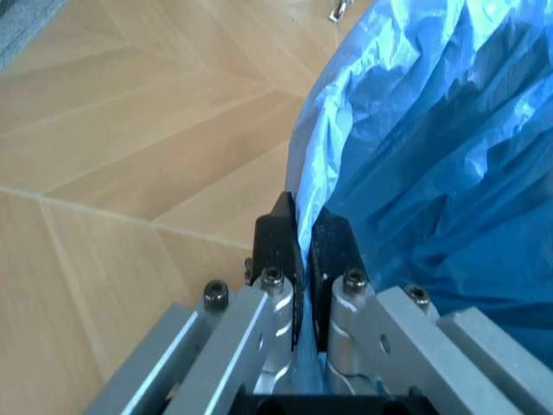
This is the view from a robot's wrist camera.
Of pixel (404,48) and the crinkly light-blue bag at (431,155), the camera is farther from the crinkly light-blue bag at (431,155).
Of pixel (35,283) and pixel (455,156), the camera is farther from pixel (35,283).
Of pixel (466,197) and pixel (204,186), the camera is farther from pixel (204,186).
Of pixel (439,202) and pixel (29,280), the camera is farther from pixel (29,280).
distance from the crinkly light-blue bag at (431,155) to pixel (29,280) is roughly 568 mm
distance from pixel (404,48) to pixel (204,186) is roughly 500 mm
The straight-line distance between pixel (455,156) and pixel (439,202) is 27 mm.
